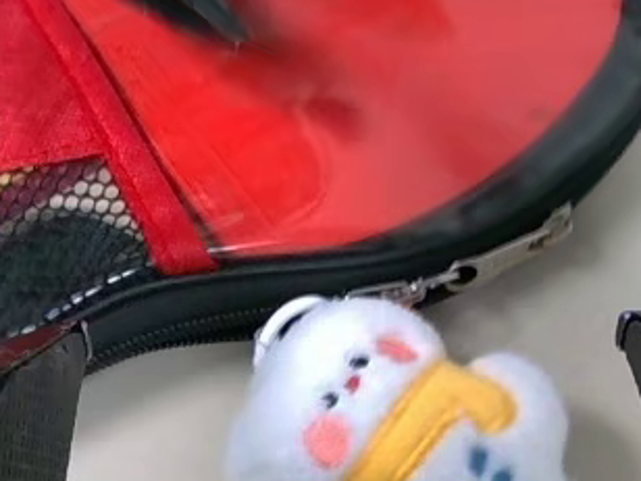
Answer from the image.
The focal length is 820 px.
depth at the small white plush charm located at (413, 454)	13.6 cm
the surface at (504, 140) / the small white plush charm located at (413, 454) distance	8.5 cm
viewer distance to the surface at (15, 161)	19.7 cm
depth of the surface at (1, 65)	21.2 cm
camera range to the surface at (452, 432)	13.8 cm
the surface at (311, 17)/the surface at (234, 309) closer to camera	the surface at (234, 309)
